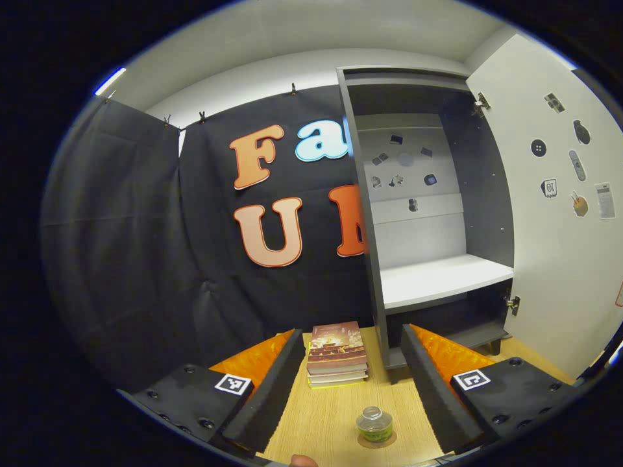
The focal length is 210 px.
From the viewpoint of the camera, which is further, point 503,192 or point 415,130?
point 415,130

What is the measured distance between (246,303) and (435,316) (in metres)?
0.858

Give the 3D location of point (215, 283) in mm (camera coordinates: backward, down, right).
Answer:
(-926, 270, -486)

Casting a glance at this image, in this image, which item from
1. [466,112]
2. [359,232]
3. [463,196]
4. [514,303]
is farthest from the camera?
[359,232]

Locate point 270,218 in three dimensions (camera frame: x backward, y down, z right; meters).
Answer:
(-0.895, -0.072, -0.179)

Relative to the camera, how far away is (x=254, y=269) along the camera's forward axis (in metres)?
0.931

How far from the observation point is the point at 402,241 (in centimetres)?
63.3

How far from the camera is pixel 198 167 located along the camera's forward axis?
3.039ft

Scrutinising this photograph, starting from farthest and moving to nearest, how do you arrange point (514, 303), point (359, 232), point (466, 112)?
point (359, 232) → point (466, 112) → point (514, 303)

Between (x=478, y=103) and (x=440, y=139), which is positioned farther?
(x=440, y=139)

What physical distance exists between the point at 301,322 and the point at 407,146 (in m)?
0.963

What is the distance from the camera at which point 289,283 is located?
0.897m

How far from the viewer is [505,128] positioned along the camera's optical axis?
261mm

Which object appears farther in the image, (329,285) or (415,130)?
(329,285)

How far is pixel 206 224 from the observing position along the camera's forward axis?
0.938 m

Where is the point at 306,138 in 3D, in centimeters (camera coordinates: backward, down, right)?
(-86.5, -49.3, -3.9)

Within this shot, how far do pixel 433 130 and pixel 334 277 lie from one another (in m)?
0.791

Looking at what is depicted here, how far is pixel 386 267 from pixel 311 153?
63.0cm

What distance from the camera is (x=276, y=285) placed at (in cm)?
91.1

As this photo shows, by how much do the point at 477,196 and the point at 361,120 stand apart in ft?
1.677

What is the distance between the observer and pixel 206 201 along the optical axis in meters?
0.938

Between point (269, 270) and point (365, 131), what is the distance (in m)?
0.754

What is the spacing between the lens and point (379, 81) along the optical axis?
0.369 meters
